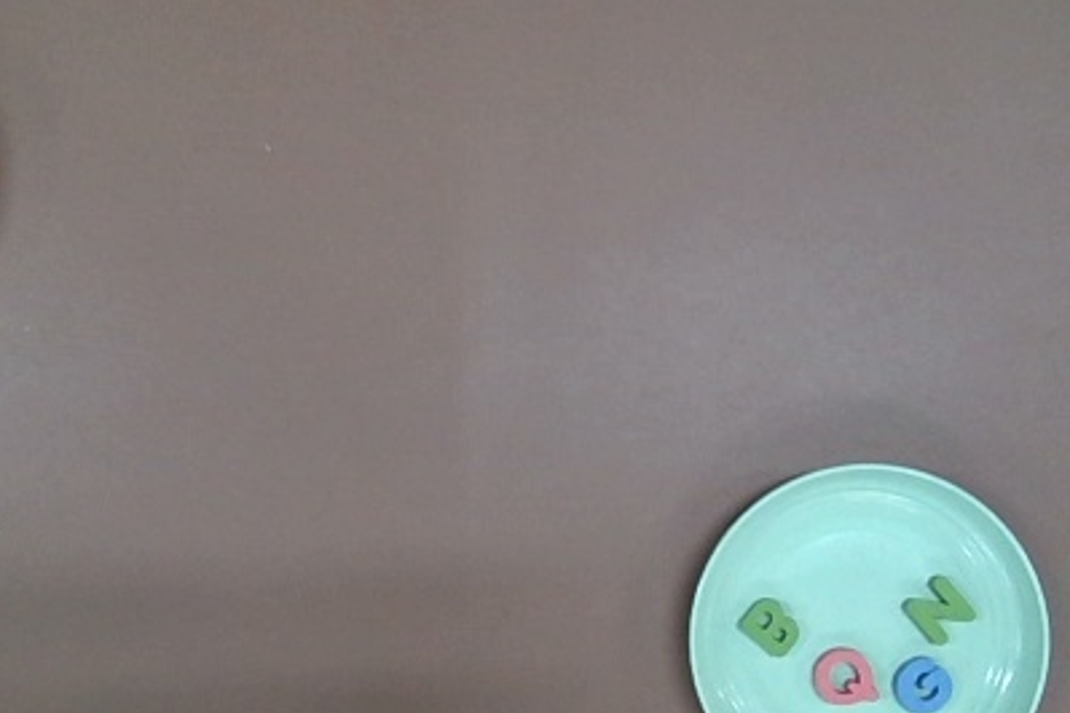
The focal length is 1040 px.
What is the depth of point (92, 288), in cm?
62.3
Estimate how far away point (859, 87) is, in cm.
59.8
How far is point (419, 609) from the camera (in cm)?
61.3
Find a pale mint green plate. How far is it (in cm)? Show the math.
Pixel: (848, 545)
Edges: (703, 572), (1035, 703)
Span in the image = sqrt((1035 - 703)^2 + (703 - 572)^2) = 357 px
Real span ≈ 19.7 cm
Distance = focal length * real span / span in the image = 1040 * 19.7 / 357 = 57.4 cm
